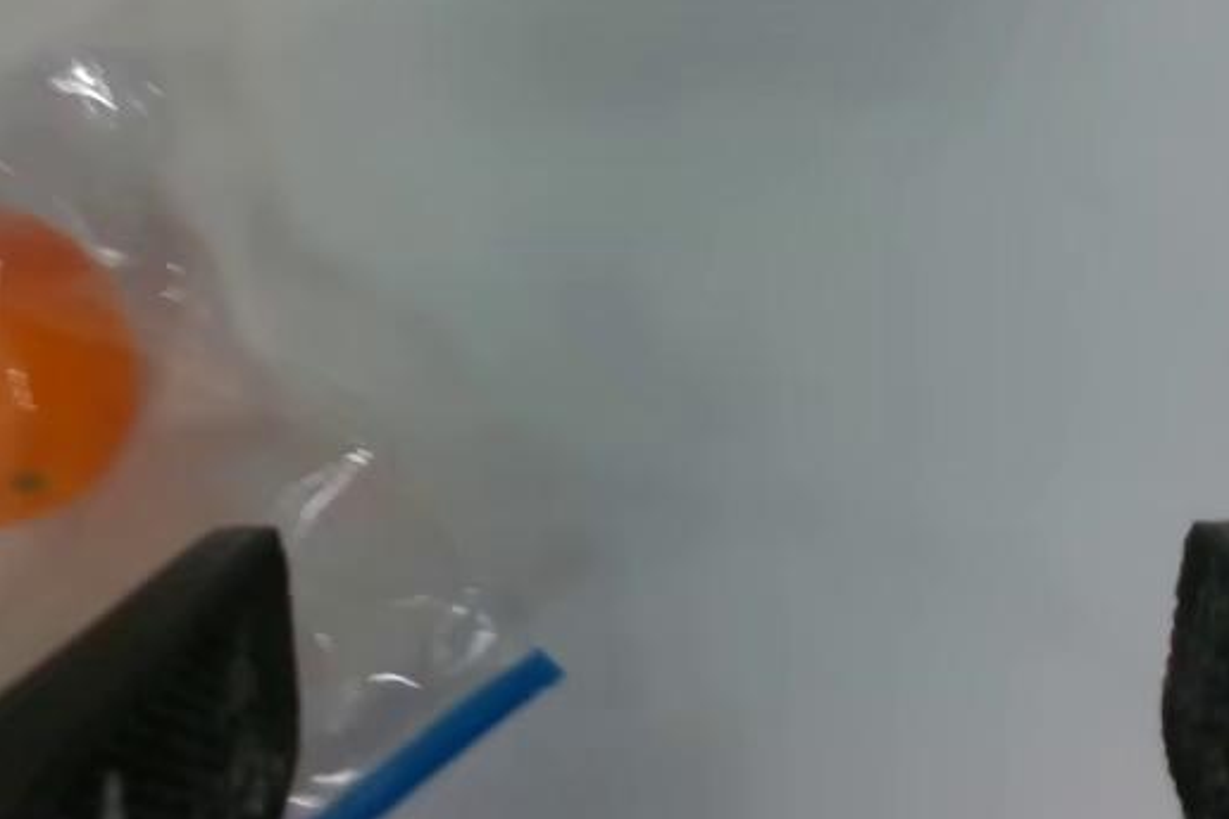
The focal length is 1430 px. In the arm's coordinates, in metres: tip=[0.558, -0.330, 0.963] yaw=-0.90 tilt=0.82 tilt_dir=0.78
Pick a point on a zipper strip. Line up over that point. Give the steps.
Zipper strip: at (456, 729)
Spot straight below the gripper: (810, 800)
Offset right in the picture ≈ -0.079 m
Offset up in the picture ≈ 0.017 m
Picture right, in the arm's axes = (cos(yaw), sin(yaw)) = (cos(-0.90), sin(-0.90)) = (0.622, -0.783)
Picture up, in the arm's axes = (-sin(yaw), cos(yaw)) = (0.783, 0.622)
Move = offset right · picture right + offset up · picture up = -0.079 · (0.622, -0.783) + 0.017 · (0.783, 0.622) = (-0.036, 0.072) m
Target = tip + move = (0.558, -0.330) + (-0.036, 0.072) = (0.522, -0.258) m
Distance to move = √((-0.036)² + 0.072²) = 0.080 m
Lined up before the move (within 0.02 m)? 0.080 ≥ 0.02, so no
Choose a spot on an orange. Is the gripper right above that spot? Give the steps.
Orange: at (15, 367)
Spot straight below the gripper: (810, 800)
Offset right in the picture ≈ -0.177 m
Offset up in the picture ≈ 0.095 m
Picture right, in the arm's axes = (cos(yaw), sin(yaw)) = (cos(-0.90), sin(-0.90)) = (0.622, -0.783)
Picture up, in the arm's axes = (-sin(yaw), cos(yaw)) = (0.783, 0.622)
Move = offset right · picture right + offset up · picture up = -0.177 · (0.622, -0.783) + 0.095 · (0.783, 0.622) = (-0.036, 0.198) m
Target = tip + move = (0.558, -0.330) + (-0.036, 0.198) = (0.522, -0.132) m
Distance to move = √((-0.036)² + 0.198²) = 0.201 m
Lined up (within 0.02 m)? 0.201 ≥ 0.02, so no
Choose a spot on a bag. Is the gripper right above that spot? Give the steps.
Bag: at (256, 444)
Spot straight below the gripper: (810, 800)
Offset right in the picture ≈ -0.134 m
Offset up in the picture ≈ 0.086 m
Picture right, in the arm's axes = (cos(yaw), sin(yaw)) = (cos(-0.90), sin(-0.90)) = (0.622, -0.783)
Picture up, in the arm's axes = (-sin(yaw), cos(yaw)) = (0.783, 0.622)
Move = offset right · picture right + offset up · picture up = -0.134 · (0.622, -0.783) + 0.086 · (0.783, 0.622) = (-0.016, 0.158) m
Target = tip + move = (0.558, -0.330) + (-0.016, 0.158) = (0.542, -0.172) m
Distance to move = √((-0.016)² + 0.158²) = 0.159 m
Lined up (within 0.02 m)? 0.159 ≥ 0.02, so no
